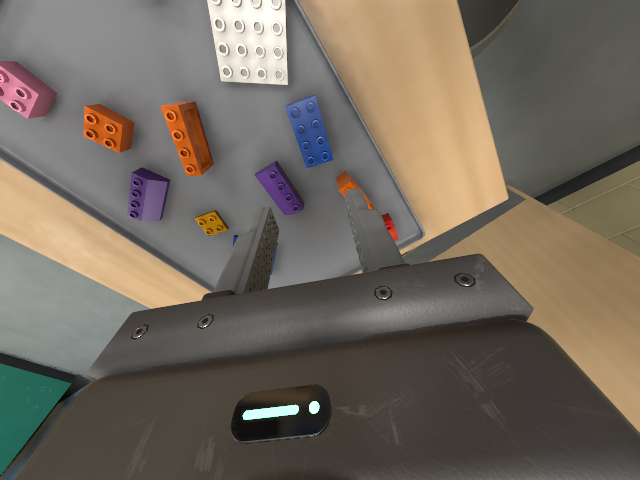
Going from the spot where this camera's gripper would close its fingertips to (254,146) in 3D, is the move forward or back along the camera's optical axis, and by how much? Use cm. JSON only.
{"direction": "forward", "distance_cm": 10.5}

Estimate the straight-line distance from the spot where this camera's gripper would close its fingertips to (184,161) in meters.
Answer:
0.162

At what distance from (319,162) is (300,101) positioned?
6.1 centimetres

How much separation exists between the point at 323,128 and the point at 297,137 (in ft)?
0.093

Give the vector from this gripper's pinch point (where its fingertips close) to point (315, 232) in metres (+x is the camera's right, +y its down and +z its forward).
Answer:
(0.000, 0.008, 0.178)

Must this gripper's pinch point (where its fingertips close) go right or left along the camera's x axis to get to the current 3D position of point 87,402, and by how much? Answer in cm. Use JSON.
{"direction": "left", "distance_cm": 4.7}

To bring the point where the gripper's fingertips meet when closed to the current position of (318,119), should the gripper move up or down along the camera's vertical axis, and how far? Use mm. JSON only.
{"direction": "up", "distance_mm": 102}

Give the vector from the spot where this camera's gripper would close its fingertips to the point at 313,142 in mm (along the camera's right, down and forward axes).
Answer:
(0, -84, 87)

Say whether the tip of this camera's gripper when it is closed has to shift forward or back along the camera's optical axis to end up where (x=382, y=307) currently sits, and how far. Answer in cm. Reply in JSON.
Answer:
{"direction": "back", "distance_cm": 9.5}

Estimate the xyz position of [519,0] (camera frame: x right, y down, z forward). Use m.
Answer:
(0.570, -0.685, 0.642)

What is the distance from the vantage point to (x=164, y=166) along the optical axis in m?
0.266

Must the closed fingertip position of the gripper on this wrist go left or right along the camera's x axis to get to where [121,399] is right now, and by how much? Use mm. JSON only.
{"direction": "left", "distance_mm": 38}

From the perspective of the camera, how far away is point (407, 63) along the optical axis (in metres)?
0.220

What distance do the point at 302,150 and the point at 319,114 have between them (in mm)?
39

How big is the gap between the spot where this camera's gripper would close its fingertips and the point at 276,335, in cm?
10.5

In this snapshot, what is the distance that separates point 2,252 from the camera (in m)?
1.408

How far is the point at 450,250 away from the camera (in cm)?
127.8

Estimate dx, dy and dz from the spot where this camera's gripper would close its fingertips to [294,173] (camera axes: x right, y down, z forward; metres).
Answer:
(-0.025, -0.063, 0.125)

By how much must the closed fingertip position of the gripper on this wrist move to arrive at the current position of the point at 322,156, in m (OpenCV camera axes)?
(0.009, -0.072, 0.094)

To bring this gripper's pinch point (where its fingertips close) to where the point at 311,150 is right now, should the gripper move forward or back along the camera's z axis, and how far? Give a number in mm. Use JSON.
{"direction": "forward", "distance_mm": 92}
